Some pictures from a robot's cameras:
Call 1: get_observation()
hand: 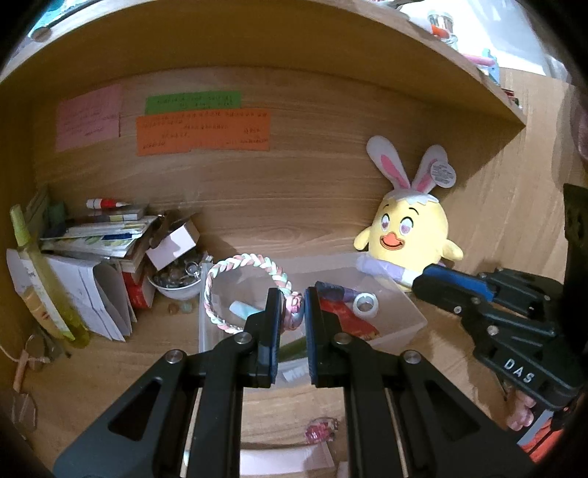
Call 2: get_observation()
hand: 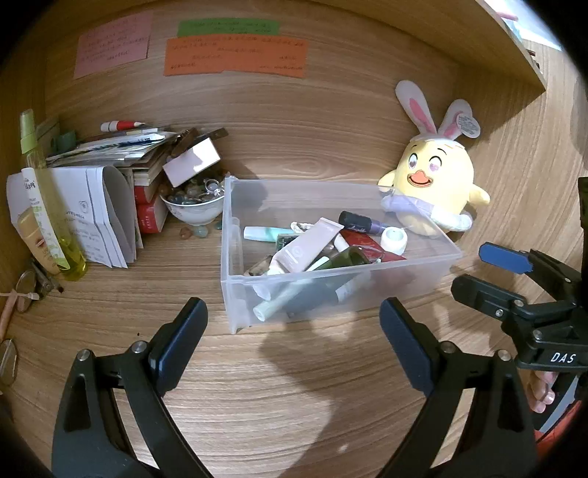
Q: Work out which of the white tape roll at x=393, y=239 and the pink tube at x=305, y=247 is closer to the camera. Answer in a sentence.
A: It looks like the pink tube is nearer.
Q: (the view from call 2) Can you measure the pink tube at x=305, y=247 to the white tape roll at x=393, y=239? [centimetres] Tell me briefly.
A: Looks like 15 cm.
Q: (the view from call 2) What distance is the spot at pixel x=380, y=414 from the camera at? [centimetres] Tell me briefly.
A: Depth: 14 cm.
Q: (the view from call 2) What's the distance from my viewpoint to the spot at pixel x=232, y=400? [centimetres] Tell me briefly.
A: Approximately 14 cm.
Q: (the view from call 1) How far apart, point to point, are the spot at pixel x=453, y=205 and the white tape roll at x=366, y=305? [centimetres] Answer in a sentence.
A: My estimate is 25 cm.
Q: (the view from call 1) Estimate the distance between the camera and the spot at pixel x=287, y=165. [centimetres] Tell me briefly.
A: Roughly 35 cm.
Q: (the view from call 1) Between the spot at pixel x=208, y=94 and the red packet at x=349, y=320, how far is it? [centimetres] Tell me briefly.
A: Around 39 cm.
